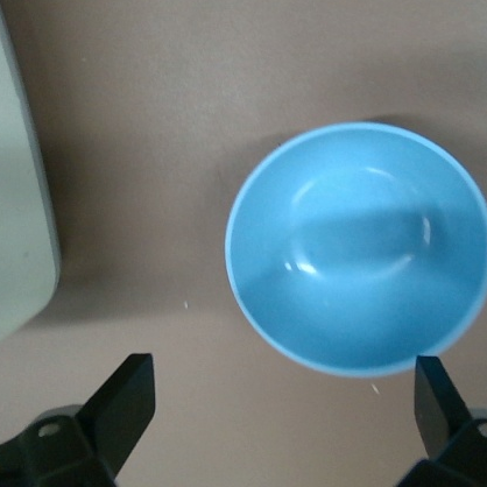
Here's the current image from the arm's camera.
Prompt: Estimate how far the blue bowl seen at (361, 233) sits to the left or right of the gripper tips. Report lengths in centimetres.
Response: 3.8 right

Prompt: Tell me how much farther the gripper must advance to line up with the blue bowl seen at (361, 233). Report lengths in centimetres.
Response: 9.9

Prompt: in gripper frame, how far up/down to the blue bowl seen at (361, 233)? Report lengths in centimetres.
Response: 4.2 up

